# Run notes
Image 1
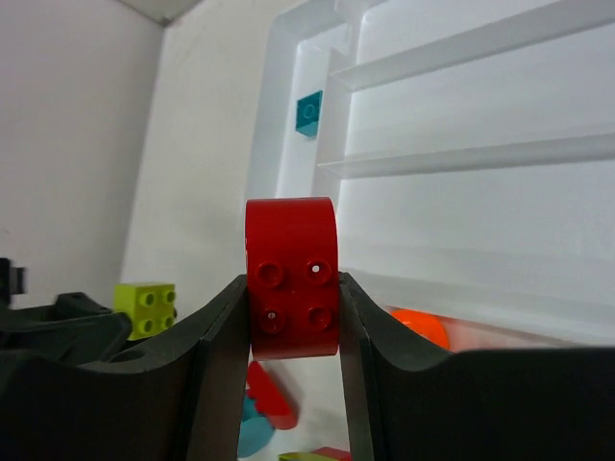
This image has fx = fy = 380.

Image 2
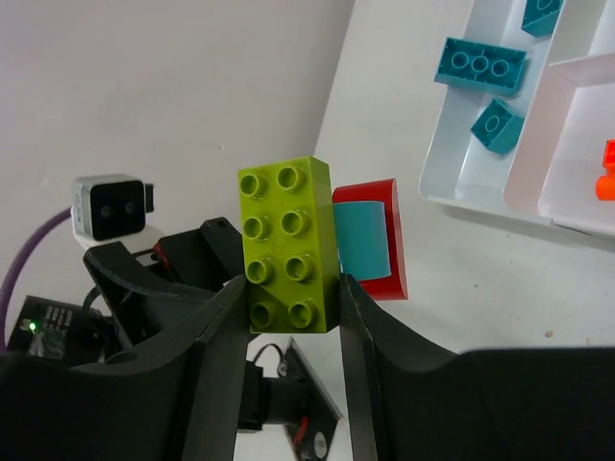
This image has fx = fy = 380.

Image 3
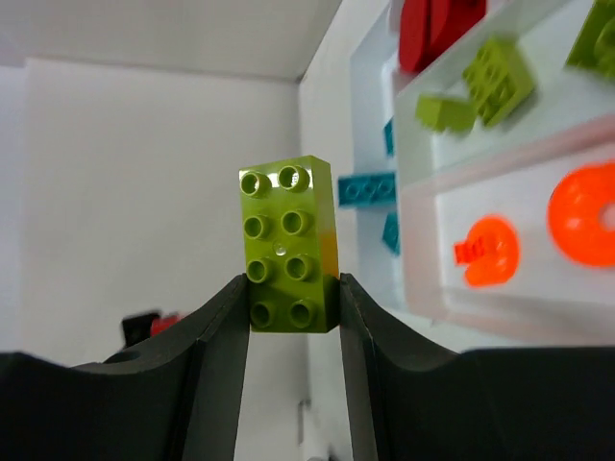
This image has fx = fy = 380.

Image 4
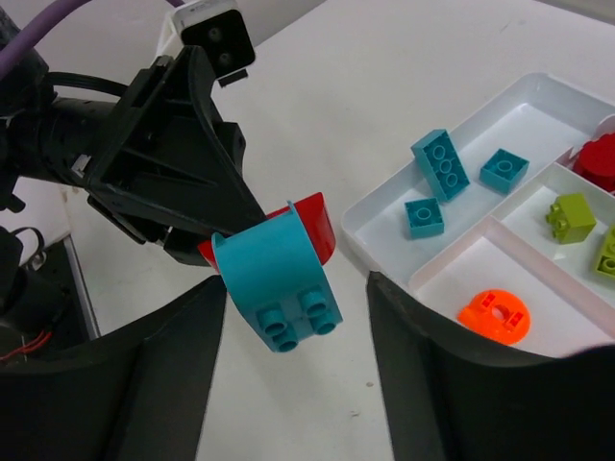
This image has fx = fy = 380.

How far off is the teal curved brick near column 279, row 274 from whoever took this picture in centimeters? It's roughly 12.5 centimeters from the lens.
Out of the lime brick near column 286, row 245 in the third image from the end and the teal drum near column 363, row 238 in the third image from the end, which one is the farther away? The more distant is the teal drum.
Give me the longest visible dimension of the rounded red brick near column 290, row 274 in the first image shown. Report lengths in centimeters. That's around 5.5 centimeters.
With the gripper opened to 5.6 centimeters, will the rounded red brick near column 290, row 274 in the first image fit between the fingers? yep
